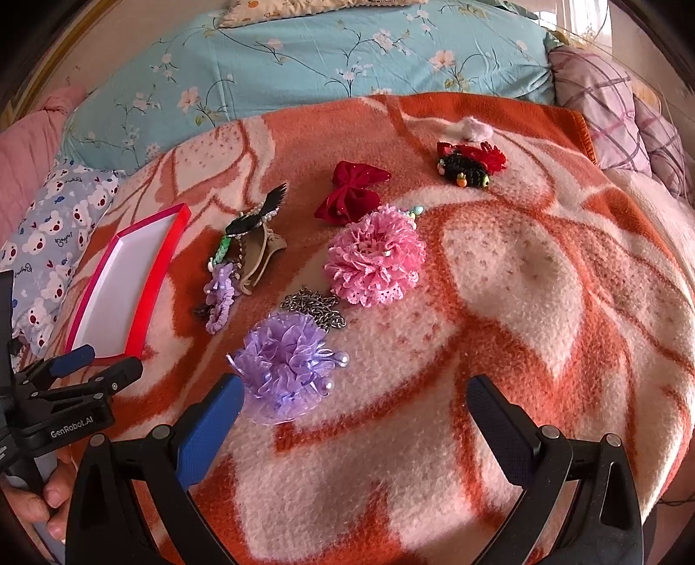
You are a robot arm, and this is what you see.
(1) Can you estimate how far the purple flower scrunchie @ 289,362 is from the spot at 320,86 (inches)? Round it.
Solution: That's roughly 22 in.
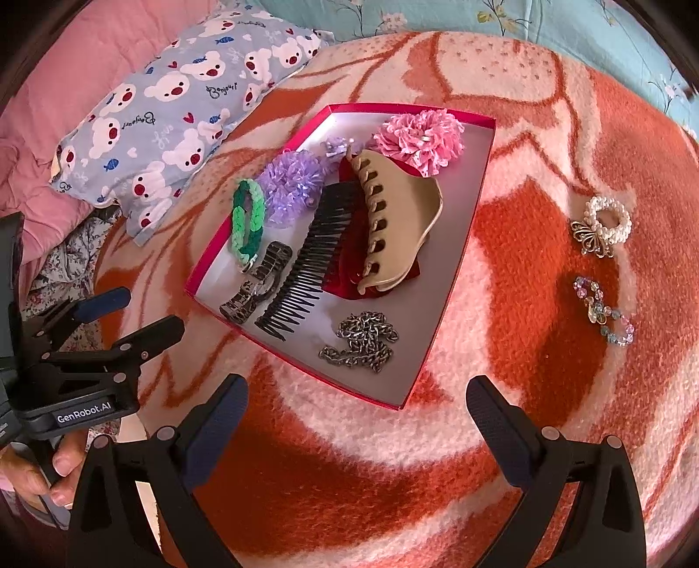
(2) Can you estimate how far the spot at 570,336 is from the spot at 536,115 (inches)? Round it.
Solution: That's roughly 11 in.
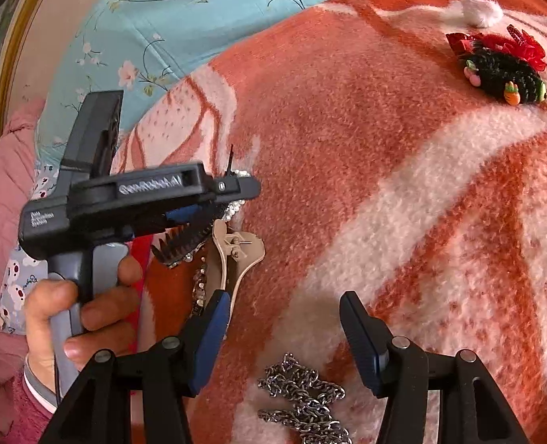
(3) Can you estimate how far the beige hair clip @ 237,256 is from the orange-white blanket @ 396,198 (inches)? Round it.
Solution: That's roughly 5 in.
